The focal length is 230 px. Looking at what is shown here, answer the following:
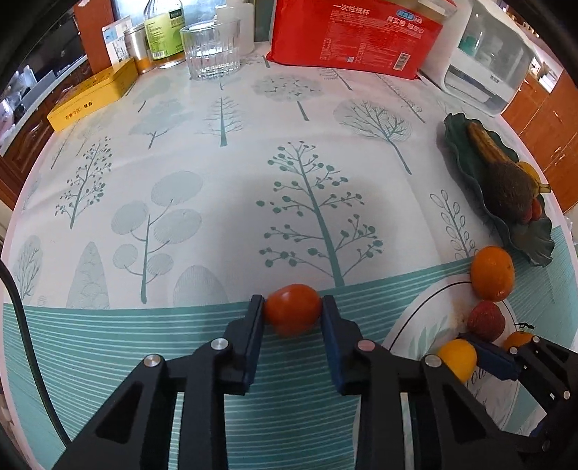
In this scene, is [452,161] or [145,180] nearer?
[145,180]

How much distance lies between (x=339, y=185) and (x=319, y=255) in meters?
0.061

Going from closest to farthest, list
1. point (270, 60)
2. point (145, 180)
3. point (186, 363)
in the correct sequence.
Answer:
point (186, 363) < point (145, 180) < point (270, 60)

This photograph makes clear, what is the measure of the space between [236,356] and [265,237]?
3.35 inches

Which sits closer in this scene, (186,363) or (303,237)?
(186,363)

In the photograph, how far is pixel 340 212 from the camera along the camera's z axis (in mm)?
159

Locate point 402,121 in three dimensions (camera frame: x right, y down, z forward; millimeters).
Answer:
(139, -140, 226)

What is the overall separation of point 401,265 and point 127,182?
0.236 meters

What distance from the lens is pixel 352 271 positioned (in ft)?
0.461

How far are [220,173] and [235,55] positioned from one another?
0.766ft

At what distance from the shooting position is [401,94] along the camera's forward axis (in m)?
0.267

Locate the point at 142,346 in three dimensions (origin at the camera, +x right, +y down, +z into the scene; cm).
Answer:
(-9.3, 6.9, 10.8)

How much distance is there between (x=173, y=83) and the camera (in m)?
0.246

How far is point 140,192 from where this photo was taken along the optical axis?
0.157 m

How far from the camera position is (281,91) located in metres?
0.232

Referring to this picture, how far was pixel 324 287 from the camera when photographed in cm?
13.5

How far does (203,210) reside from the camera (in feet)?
0.501

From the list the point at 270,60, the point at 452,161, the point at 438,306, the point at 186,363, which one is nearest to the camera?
the point at 186,363

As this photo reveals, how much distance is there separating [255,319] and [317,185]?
112 mm

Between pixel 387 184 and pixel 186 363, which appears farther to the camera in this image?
pixel 387 184

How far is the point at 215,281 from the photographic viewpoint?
13.1 centimetres

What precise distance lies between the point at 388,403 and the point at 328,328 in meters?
0.048

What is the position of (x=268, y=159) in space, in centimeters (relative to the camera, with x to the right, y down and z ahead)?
(-1.7, -6.2, 17.7)
